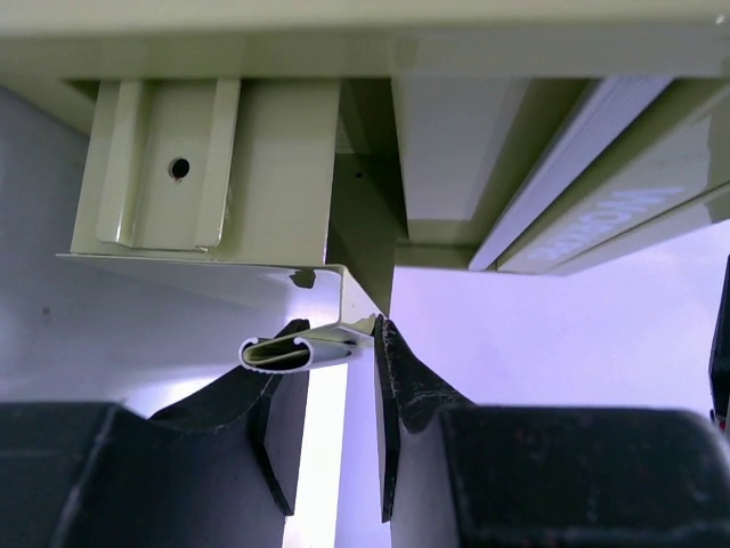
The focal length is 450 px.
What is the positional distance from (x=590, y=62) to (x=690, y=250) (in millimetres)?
699

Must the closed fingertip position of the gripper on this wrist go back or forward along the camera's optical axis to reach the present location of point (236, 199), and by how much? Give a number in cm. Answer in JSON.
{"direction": "back", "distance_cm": 5.5}

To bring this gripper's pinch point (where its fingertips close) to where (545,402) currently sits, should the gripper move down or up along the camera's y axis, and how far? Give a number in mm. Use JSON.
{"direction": "down", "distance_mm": 156}

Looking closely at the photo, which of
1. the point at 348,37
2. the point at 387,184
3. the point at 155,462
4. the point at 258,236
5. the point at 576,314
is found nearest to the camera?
the point at 155,462

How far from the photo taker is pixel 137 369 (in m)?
0.154

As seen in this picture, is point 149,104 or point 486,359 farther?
point 486,359

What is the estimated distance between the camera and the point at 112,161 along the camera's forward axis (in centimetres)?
9.4

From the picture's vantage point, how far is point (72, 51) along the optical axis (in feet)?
0.264

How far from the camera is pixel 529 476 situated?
0.101 ft

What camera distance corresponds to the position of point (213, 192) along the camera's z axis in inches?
3.52

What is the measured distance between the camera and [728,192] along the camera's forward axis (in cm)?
13.0

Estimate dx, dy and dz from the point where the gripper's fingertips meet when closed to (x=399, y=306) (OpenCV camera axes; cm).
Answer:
(7.0, 2.5, 51.8)

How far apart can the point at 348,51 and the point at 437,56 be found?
1.5 cm

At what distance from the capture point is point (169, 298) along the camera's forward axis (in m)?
0.171

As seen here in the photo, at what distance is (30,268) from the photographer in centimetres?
11.0

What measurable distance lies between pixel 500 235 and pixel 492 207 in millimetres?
16

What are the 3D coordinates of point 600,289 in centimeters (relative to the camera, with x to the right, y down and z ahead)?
(34.7, 1.6, 63.2)

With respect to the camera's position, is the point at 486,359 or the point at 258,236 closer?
the point at 258,236

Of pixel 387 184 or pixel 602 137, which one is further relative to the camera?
pixel 387 184

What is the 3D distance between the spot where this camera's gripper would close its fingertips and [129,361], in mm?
72

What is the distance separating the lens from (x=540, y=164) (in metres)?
0.126

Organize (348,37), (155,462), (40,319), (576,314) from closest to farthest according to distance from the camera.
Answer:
(155,462)
(348,37)
(40,319)
(576,314)

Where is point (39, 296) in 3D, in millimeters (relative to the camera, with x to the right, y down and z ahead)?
(-81, 5, 113)

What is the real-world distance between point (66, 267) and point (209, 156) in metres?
0.062

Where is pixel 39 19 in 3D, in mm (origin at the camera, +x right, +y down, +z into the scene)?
(-55, -44, 76)

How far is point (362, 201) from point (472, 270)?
0.310ft

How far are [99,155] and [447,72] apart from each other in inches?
2.97
